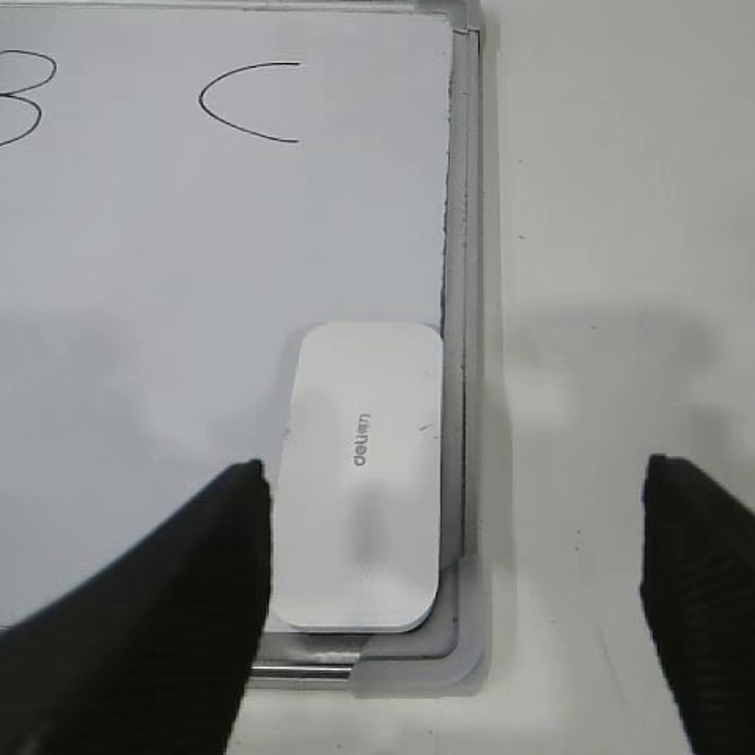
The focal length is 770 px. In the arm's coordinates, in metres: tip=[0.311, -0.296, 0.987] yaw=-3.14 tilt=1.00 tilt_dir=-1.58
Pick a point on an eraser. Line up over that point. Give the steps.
Eraser: at (360, 477)
Spot straight below the gripper: (437, 706)
Gap right in the picture ≈ -0.030 m
Gap up in the picture ≈ 0.074 m
Picture right, in the arm's axes = (cos(yaw), sin(yaw)) = (cos(-3.14), sin(-3.14)) = (-1.000, -0.002)
Picture up, in the arm's axes = (-sin(yaw), cos(yaw)) = (0.002, -1.000)
Move = gap right × picture right + gap up × picture up = -0.030 × (-1.000, -0.002) + 0.074 × (0.002, -1.000) = (0.030, -0.074) m
New position = tip + move = (0.311, -0.296) + (0.030, -0.074) = (0.341, -0.370) m
Length of the move = √(0.030² + (-0.074)²) = 0.080 m
Lined up to begin with (within 0.02 m)? 0.080 ≥ 0.02, so no
